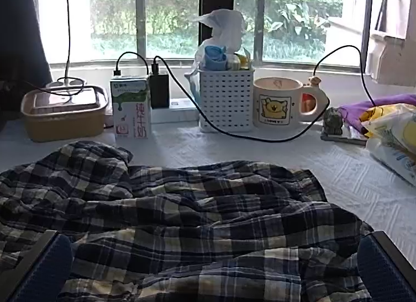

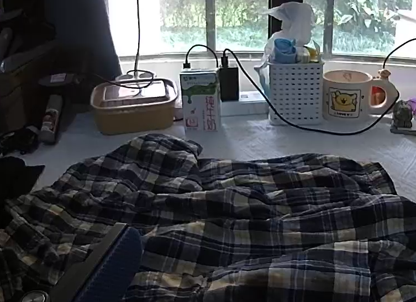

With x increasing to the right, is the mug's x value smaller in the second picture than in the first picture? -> no
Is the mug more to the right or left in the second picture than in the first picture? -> right
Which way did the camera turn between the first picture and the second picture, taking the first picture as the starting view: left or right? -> left
